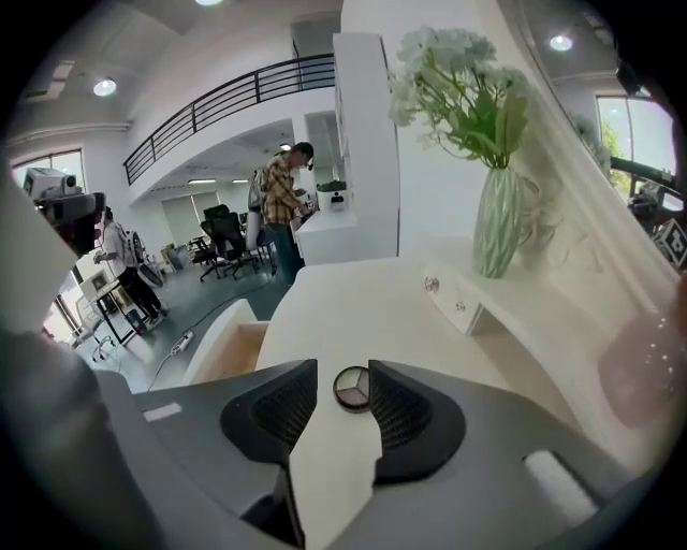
Input: Which is closer: point (252, 240), point (258, 290)? Reply in plain English.
Output: Point (252, 240) is closer.
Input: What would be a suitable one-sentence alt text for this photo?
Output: A gripper reaches toward a small round object on a cream-coloured table in a bright, open workspace.
Input: Now find how far the compact located at (350, 388) is from point (252, 240). Reply in plain English.
Output: Just about 1.74 m.
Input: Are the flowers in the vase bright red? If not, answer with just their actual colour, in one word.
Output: White
Input: Guess how far point (326, 141) is from the lens. Reply in plain English.
Output: Approximately 3.20 m.
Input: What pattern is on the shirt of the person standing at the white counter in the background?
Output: Plaid (checked)
Input: Tell me which of point (251, 240) and the compact located at (350, 388) sits nearer to the lens. Reply in plain English.
Output: That's the compact located at (350, 388).
